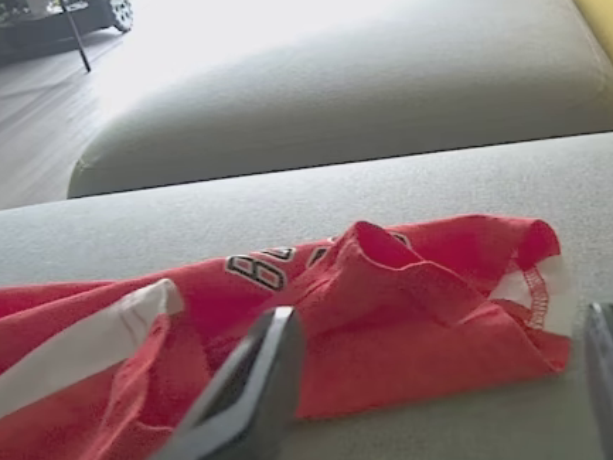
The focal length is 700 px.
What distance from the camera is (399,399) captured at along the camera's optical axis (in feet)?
0.817

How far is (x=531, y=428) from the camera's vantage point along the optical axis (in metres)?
0.226

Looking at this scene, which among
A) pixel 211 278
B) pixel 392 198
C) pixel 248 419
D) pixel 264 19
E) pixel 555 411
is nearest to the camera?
pixel 248 419

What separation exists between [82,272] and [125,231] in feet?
0.146

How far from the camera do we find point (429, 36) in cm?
73.6

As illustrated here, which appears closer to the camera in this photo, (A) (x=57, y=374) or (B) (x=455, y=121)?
(A) (x=57, y=374)

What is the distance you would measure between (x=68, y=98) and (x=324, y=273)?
2146mm

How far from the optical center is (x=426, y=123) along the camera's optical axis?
2.064ft

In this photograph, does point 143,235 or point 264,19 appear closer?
point 143,235

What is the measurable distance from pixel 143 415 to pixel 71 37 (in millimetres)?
2821

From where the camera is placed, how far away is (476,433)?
0.757ft

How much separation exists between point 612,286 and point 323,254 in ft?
0.393

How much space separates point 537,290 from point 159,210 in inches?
10.19

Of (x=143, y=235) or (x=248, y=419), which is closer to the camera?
(x=248, y=419)

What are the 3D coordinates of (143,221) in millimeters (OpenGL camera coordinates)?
(-95, 5, -447)

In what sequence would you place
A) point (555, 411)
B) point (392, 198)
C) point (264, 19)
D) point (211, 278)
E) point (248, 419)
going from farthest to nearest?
point (264, 19) > point (392, 198) > point (211, 278) > point (555, 411) > point (248, 419)

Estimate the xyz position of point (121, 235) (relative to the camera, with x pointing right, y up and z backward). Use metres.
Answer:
(-0.104, -0.004, -0.434)

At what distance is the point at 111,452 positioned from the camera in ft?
0.735

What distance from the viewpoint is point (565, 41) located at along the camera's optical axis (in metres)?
0.673

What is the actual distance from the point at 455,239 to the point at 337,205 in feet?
0.430

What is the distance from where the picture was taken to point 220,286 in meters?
0.271

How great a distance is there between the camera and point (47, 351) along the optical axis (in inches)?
9.93

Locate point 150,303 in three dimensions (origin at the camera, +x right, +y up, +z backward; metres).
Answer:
(-0.051, -0.025, -0.255)
